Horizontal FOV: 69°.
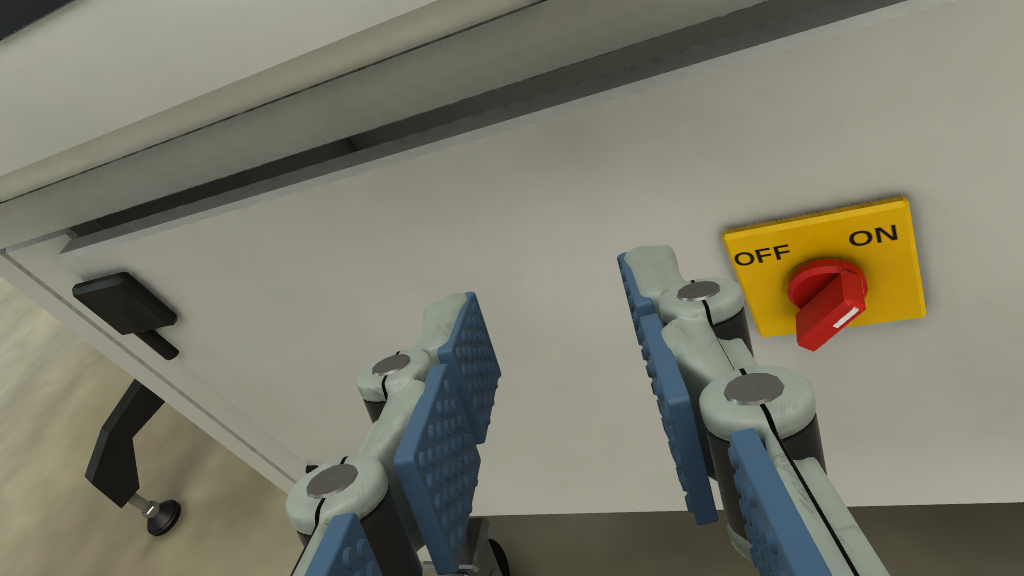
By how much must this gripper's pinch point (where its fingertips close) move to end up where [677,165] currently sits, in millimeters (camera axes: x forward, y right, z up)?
(134, 57, 64)

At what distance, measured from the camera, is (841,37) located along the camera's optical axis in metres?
0.250

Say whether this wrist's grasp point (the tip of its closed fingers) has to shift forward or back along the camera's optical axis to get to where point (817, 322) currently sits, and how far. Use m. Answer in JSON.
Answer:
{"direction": "forward", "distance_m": 0.141}

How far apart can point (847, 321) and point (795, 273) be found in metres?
0.030

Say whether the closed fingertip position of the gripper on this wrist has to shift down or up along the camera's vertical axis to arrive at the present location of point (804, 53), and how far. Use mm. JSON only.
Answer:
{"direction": "up", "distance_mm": 95}

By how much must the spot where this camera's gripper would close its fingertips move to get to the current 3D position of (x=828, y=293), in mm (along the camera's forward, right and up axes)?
(141, 121, 12)

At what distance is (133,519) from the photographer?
4.388 feet

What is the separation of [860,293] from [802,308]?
0.030 meters

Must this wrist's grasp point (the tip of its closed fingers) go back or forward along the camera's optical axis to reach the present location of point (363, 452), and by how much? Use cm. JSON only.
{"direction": "back", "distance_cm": 4.0}

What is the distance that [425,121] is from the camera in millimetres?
786

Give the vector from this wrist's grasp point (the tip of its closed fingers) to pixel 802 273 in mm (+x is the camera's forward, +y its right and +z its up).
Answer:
(147, 112, 21)

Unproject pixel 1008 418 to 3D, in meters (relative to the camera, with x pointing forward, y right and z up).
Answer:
(0.382, 0.252, -0.066)

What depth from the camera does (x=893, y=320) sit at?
0.337 meters

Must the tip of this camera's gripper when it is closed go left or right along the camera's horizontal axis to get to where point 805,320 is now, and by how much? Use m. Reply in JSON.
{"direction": "right", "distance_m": 0.115}

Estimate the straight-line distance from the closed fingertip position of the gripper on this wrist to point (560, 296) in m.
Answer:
0.211

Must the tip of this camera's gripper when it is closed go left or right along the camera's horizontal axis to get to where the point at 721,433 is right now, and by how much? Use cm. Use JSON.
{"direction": "right", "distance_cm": 1.9}

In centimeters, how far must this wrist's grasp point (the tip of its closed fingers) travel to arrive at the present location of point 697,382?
5.1

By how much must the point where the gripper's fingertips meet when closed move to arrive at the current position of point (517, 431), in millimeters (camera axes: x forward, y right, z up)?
(321, -7, -79)

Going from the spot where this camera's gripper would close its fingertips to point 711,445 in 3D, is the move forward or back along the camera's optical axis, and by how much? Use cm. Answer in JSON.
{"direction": "back", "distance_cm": 6.0}

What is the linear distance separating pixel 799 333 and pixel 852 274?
3.3 centimetres
